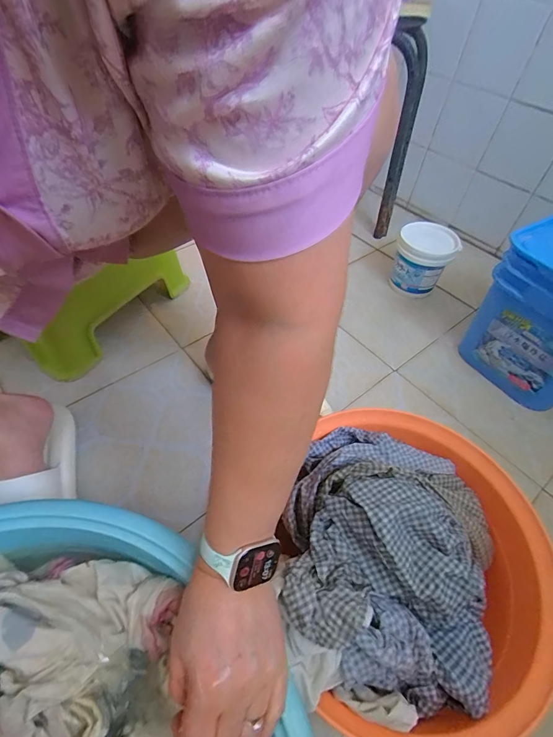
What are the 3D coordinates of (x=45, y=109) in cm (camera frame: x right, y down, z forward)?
(-10.4, -11.6, 16.1)

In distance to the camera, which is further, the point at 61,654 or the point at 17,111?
the point at 61,654

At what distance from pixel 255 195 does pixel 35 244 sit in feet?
0.477

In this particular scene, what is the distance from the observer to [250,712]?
0.859ft

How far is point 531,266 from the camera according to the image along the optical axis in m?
0.543

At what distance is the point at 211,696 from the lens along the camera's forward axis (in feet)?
0.821

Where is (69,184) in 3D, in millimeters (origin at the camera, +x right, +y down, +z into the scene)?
(-111, -99, 191)

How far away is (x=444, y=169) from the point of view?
0.965 metres

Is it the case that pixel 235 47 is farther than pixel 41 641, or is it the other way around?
pixel 41 641

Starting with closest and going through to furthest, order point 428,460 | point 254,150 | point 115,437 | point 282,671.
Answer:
point 254,150
point 282,671
point 428,460
point 115,437

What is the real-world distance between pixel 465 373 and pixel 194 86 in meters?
0.720

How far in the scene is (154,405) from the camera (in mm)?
632

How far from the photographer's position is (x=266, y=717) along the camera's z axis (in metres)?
0.266

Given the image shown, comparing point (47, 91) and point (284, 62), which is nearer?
point (284, 62)

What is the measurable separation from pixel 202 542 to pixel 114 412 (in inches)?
15.68

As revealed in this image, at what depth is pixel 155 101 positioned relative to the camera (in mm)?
154

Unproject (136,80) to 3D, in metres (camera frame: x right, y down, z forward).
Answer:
(-0.060, -0.123, 0.153)

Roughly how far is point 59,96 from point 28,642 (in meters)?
0.396

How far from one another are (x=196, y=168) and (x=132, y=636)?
0.388 metres

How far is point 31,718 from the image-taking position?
292mm

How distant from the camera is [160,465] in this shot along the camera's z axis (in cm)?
56.4

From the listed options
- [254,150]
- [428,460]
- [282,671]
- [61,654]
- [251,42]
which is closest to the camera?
[251,42]

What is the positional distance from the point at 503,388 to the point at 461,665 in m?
0.505
